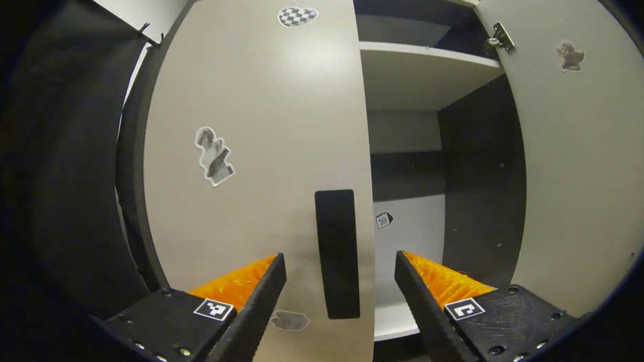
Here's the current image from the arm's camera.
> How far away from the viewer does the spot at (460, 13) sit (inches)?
8.4
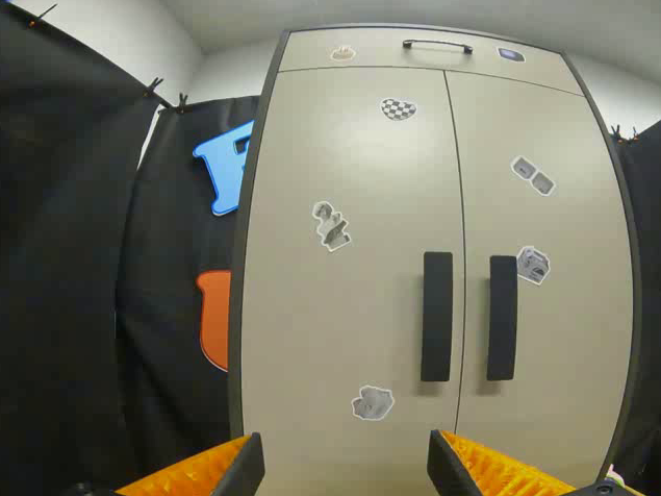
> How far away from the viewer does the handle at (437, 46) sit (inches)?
16.5
